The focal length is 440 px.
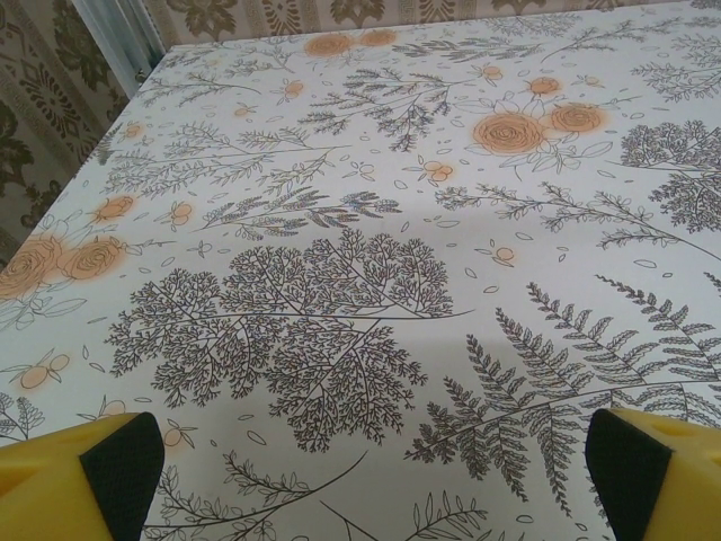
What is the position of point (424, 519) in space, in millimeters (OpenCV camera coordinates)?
(19, 80, 140)

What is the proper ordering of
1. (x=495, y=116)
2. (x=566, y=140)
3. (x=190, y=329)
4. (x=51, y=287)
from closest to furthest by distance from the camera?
(x=190, y=329)
(x=51, y=287)
(x=566, y=140)
(x=495, y=116)

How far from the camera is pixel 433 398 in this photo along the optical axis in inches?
6.47

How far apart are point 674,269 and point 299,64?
28.8 cm

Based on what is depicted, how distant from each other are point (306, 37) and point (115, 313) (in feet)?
0.913

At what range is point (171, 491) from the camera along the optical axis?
15.5 centimetres

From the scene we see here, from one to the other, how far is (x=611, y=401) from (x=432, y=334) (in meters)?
0.069

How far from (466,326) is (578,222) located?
80 mm

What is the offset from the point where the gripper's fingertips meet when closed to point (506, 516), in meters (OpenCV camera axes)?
(0.043, 0.043, 0.044)

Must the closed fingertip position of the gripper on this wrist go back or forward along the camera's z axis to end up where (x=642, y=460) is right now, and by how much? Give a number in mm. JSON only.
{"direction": "back", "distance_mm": 19}

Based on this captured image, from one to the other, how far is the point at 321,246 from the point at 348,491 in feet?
0.371

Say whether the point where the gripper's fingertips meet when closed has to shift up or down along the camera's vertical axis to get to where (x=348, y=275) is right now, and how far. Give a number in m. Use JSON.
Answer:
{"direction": "up", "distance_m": 0.032}

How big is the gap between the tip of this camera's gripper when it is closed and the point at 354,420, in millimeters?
72

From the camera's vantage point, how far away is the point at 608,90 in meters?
0.269

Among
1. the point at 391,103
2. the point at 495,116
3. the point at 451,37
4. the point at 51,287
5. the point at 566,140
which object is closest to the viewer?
the point at 51,287

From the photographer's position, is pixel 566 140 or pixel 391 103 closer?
pixel 566 140

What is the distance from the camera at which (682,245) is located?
192 mm

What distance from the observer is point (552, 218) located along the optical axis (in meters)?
0.211

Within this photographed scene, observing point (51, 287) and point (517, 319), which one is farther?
point (51, 287)

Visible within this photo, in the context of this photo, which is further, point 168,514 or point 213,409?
point 213,409

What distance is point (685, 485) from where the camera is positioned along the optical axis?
0.215ft

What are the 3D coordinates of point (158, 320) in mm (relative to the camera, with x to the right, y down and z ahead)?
(-96, 23, 203)

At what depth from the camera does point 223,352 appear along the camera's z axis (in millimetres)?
188

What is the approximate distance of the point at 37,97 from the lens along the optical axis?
32.9 cm

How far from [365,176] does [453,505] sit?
0.170 meters

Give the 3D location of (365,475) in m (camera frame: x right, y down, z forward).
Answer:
(0.000, 0.070, 0.151)

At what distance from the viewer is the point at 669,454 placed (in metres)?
0.069
